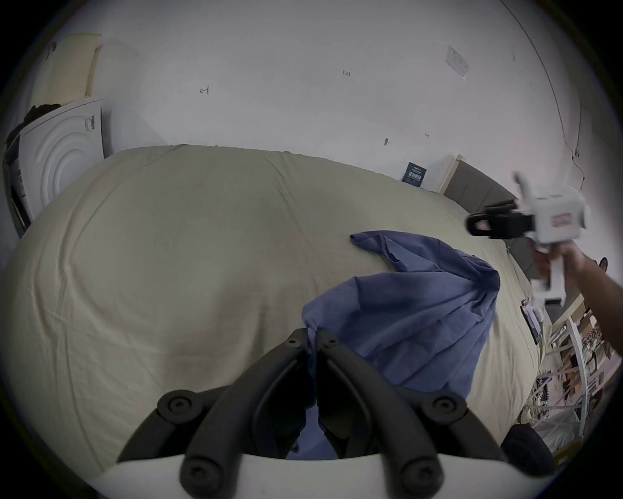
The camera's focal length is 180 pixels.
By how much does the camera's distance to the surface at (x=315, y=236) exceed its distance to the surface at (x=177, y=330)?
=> 17.0 cm.
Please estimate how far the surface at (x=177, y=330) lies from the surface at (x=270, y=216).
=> 24.1 cm.
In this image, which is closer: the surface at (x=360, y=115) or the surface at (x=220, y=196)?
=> The surface at (x=220, y=196).
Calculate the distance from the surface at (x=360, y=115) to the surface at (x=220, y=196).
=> 84.9 cm.
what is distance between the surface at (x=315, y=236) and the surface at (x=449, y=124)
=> 132.6 cm.
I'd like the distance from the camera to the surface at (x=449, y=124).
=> 80.9 cm.
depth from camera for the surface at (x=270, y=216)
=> 32.8 cm.
